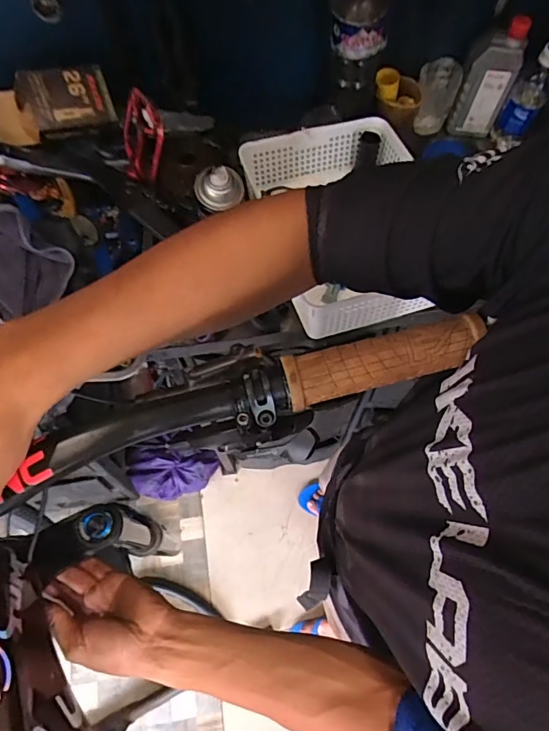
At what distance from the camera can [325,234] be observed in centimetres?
33.4

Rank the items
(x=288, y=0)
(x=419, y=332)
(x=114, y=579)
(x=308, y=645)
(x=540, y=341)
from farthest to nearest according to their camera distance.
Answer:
(x=288, y=0)
(x=114, y=579)
(x=308, y=645)
(x=419, y=332)
(x=540, y=341)

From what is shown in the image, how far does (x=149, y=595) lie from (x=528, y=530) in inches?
13.58

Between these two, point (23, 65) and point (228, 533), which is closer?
point (23, 65)

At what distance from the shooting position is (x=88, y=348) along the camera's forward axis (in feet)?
0.94

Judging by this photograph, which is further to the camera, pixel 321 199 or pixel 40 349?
pixel 321 199

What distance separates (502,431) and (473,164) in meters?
0.16

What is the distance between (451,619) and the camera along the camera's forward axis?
0.24 metres

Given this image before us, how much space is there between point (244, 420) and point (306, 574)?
1207 millimetres

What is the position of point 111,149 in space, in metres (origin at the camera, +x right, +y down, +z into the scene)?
(-0.253, -0.335, 0.789)

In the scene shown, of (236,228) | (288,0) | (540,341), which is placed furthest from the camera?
(288,0)

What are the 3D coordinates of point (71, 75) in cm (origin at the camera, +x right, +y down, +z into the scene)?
(-28.2, -40.3, 71.7)

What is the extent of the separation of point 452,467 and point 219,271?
196 millimetres

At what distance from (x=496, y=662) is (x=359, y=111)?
802 millimetres

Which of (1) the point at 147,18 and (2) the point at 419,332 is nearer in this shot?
(2) the point at 419,332

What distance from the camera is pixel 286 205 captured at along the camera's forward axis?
0.34 m

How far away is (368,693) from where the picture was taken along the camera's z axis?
1.181 feet

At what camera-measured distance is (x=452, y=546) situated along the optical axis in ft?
0.84

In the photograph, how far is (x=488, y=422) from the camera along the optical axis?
0.24m

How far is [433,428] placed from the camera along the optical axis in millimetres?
296

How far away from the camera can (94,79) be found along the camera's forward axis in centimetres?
73.1

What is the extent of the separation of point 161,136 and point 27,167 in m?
0.20

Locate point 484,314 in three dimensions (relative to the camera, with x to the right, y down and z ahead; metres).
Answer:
(0.136, -0.032, 0.298)
